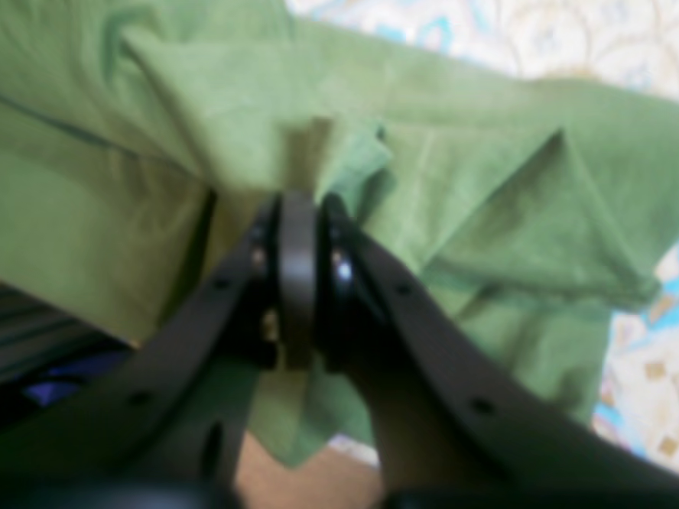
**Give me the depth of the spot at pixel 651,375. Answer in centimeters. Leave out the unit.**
18.4

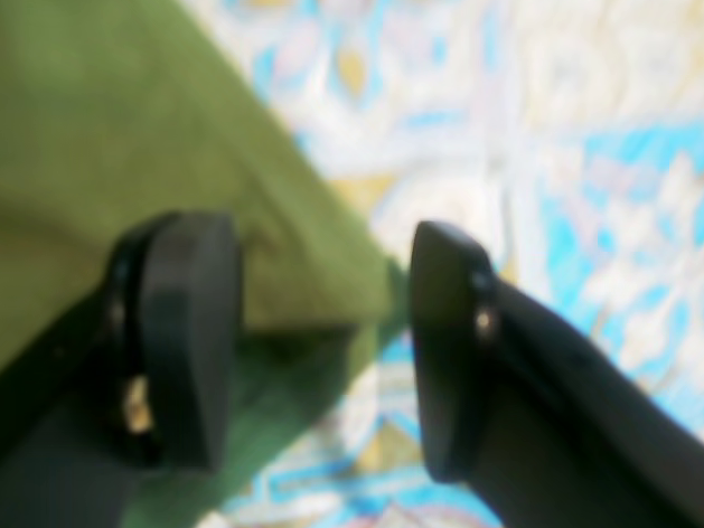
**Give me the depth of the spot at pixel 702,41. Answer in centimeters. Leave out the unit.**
17.6

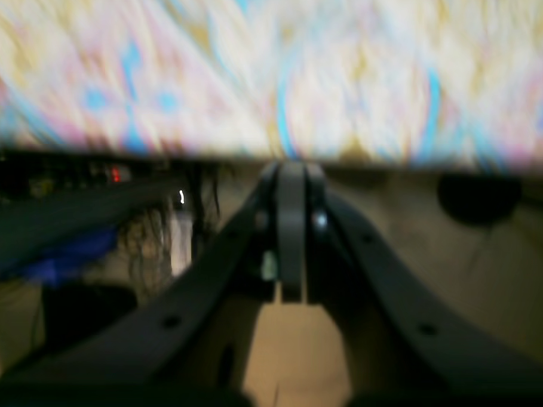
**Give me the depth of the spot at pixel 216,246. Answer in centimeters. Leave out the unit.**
8.2

